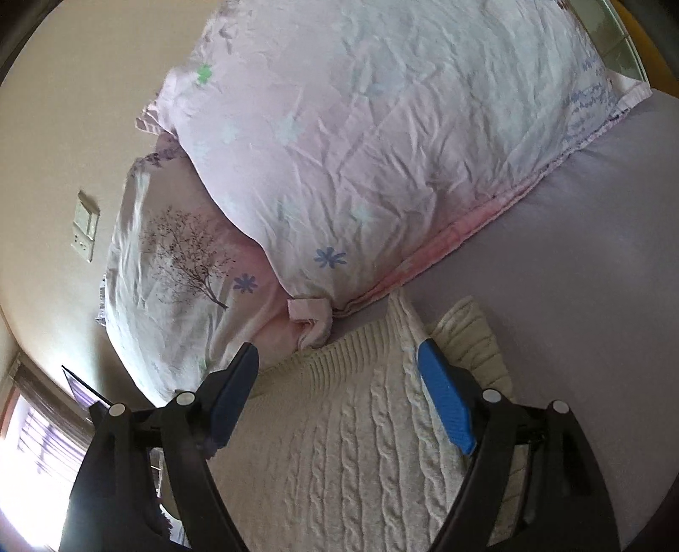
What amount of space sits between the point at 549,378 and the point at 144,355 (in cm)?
47.2

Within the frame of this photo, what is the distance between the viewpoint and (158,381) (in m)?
0.334

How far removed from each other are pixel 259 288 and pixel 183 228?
0.114 m

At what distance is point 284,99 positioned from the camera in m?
0.145

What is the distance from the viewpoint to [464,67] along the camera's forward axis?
4.37 inches

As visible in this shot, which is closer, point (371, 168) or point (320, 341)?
point (371, 168)

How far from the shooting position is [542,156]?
0.143m

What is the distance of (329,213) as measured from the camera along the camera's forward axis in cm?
19.1

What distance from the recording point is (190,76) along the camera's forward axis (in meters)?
0.163

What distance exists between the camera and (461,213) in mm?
190

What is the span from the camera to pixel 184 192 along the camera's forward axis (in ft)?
0.834

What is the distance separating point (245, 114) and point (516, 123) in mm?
196

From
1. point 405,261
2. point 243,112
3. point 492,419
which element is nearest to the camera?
point 492,419

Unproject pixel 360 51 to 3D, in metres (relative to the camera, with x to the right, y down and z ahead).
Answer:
(0.013, -0.138, 0.117)

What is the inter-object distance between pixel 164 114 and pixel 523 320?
1.400 feet

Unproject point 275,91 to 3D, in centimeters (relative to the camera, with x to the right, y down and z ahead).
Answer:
(-4.4, -12.6, 14.3)

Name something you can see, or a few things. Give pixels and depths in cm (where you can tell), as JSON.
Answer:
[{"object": "lilac bed sheet", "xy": [594, 263]}, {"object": "window", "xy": [34, 446]}, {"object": "switch plate", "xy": [85, 232]}, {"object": "cream cable-knit sweater", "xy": [340, 433]}, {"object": "large pink-white floral pillow", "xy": [382, 149], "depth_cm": 15.6}]

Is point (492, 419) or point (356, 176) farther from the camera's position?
point (356, 176)
